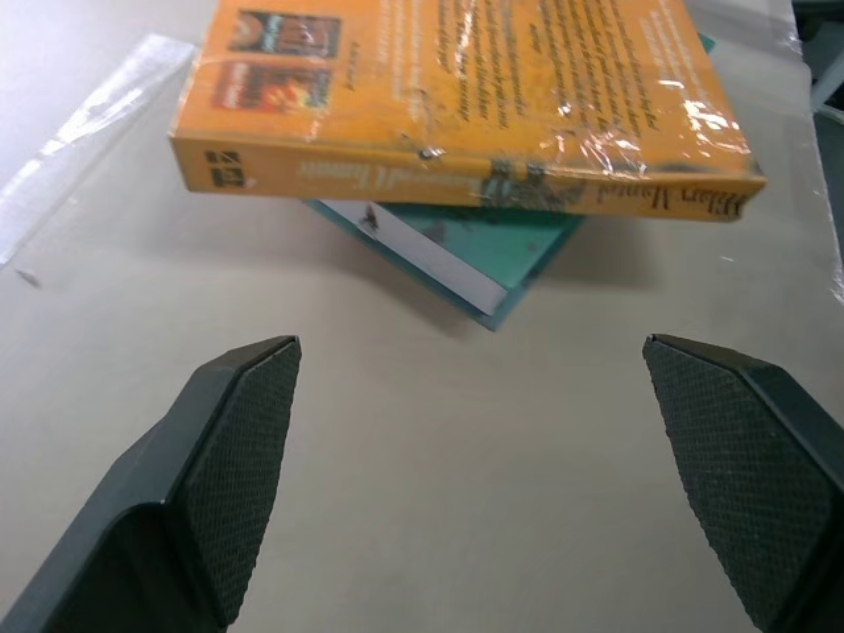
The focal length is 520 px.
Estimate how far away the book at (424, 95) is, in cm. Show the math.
Real span: about 21.9 cm
Opposite edges: (189, 83), (731, 112)
Span in pixels = sqrt((731 - 189)^2 + (112 - 83)^2) = 543 px
Depth = focal length * real span / span in pixels = 520 * 21.9 / 543 = 21.0 cm
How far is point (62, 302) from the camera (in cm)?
20.0
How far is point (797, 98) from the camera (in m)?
0.327
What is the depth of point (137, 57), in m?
0.279
